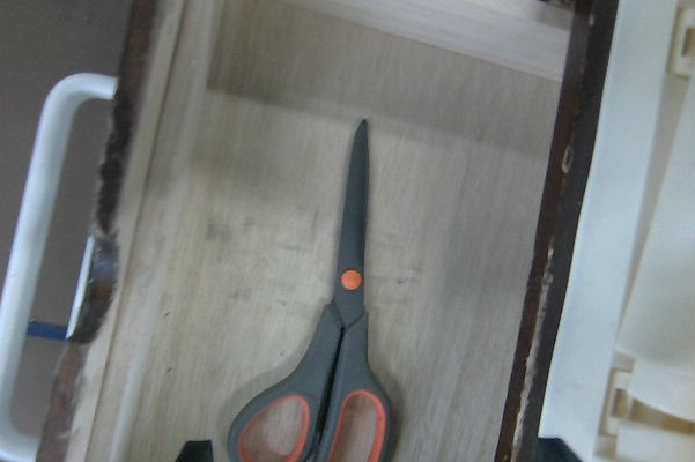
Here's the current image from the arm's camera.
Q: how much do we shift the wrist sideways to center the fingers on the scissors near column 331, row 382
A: left by 1.1 centimeters
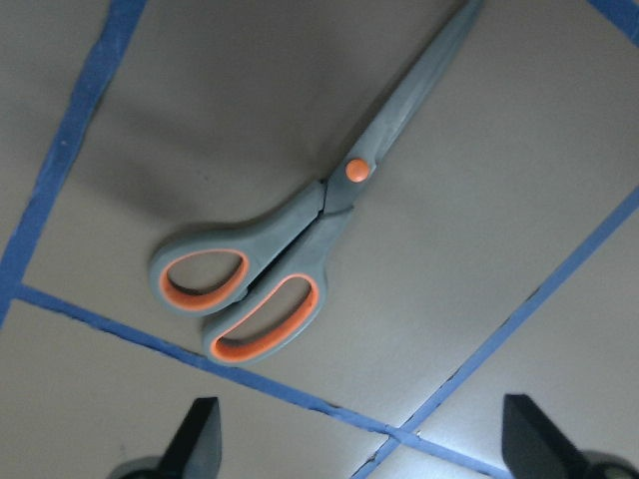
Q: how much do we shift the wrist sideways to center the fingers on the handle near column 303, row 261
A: left by 2.1 centimeters
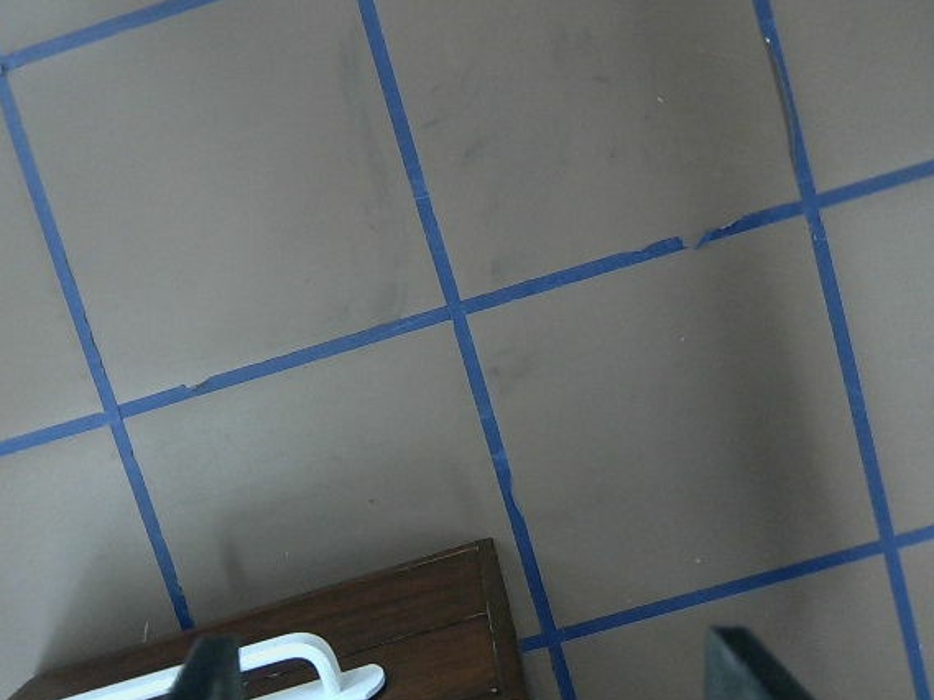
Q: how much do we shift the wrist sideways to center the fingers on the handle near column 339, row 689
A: left by 4.7 centimeters
